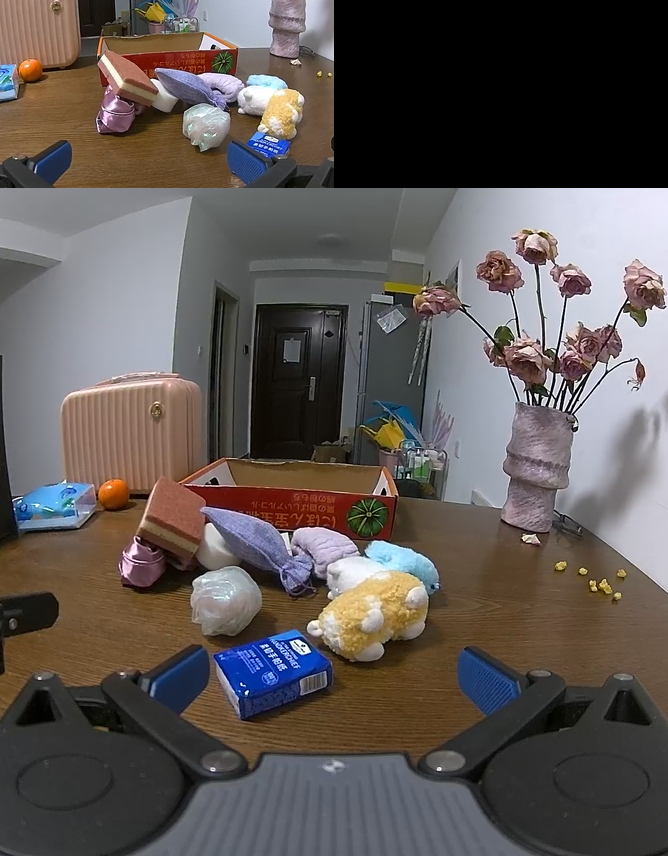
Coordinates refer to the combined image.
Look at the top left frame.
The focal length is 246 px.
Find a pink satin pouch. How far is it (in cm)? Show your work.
Position in the image: (116, 114)
Endpoints: (100, 107), (131, 124)
Span in the image = sqrt((131 - 100)^2 + (124 - 107)^2) = 35 px
True span ≈ 5.1 cm
Depth = focal length * true span / span in the image = 246 * 5.1 / 35 = 35.8 cm
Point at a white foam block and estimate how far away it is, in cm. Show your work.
Position in the image: (164, 98)
Endpoints: (152, 105), (166, 89)
Span in the image = sqrt((166 - 152)^2 + (105 - 89)^2) = 21 px
True span ≈ 3.5 cm
Depth = focal length * true span / span in the image = 246 * 3.5 / 21 = 41.0 cm
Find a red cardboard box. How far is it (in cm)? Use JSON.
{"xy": [167, 55], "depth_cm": 53.0}
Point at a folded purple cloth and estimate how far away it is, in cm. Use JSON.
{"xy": [223, 82], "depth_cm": 43.2}
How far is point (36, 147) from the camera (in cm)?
32.7
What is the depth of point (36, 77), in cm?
57.6
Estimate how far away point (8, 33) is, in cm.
58.1
